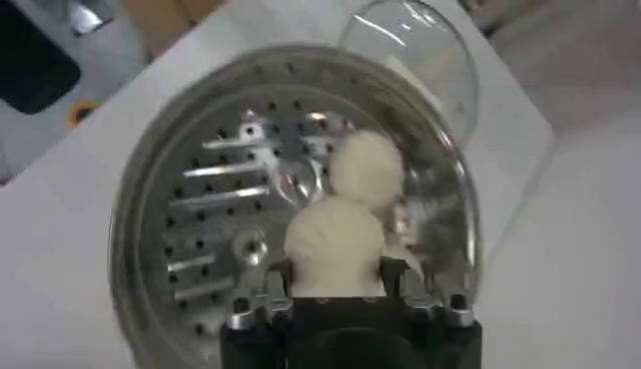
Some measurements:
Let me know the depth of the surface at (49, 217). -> 361 mm
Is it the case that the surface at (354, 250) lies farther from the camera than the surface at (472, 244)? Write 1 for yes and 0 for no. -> 0
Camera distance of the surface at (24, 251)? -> 350 mm
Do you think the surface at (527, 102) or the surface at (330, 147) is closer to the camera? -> The surface at (330, 147)
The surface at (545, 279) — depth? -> 495 mm
